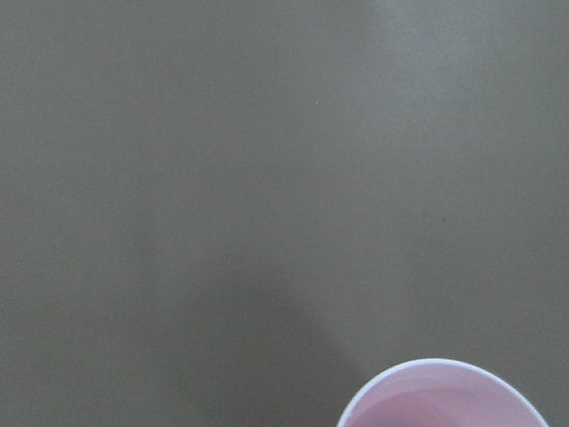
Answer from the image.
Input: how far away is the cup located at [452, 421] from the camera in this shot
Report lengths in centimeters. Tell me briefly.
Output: From the viewpoint of this photo, the cup located at [452, 421] is 20 cm away.
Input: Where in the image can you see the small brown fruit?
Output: I can't see the small brown fruit here.
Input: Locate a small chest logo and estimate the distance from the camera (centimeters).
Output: No small chest logo in view, so I can't say.
